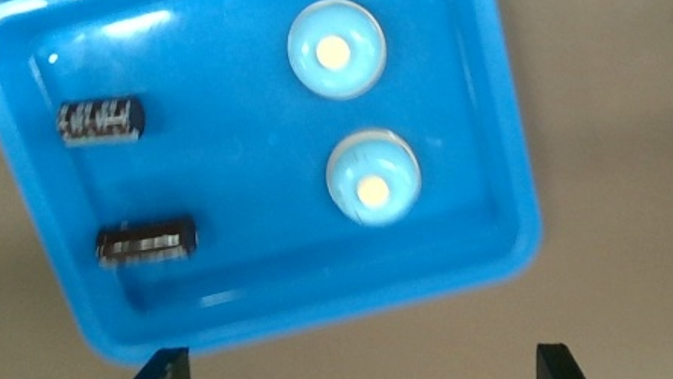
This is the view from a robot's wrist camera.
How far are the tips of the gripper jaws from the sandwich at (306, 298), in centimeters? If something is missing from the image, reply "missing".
missing
Still short of the bells at (337, 49) after the jaws advance 45 cm straight ahead? Reply YES or NO. If something is missing from the image, reply "missing".
NO
Please say distance from gripper finger tip until the tray at (508, 156). I need it in centimeters. If something is missing from the image, reply "missing".
~24.8 cm
Which direction, left or right, aligns the end effector with the capacitors at (102, 119)? If something is missing from the image, reply "missing".
left
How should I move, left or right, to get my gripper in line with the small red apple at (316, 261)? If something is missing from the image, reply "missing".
missing
